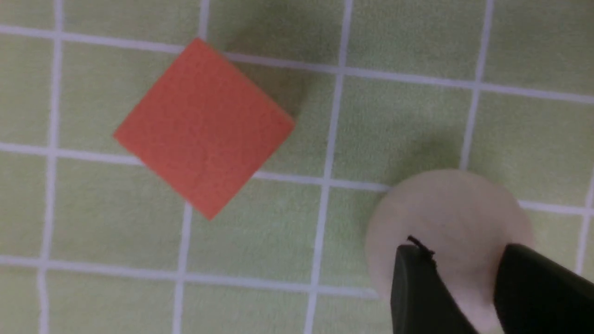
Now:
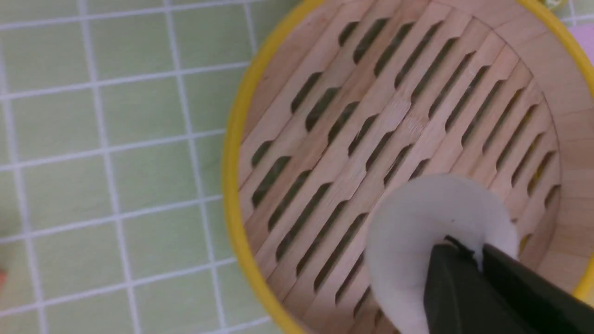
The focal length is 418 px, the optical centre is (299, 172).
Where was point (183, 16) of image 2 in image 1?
out of view
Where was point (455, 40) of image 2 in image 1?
out of view
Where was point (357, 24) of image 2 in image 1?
out of view
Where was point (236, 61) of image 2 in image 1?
out of view
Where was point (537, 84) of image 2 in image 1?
out of view
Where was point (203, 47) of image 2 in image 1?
out of view
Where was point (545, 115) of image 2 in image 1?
out of view
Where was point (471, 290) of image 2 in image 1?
on the gripper
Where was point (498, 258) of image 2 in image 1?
on the gripper
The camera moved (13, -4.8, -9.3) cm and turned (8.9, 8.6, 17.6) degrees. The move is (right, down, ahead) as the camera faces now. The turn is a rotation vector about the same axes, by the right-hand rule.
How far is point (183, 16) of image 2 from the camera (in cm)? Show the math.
In image 1: out of view, so can't triangulate
Depth by eye ~ 26.2 cm
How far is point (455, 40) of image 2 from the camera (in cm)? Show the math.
In image 1: out of view, so can't triangulate
Depth by eye ~ 26.9 cm
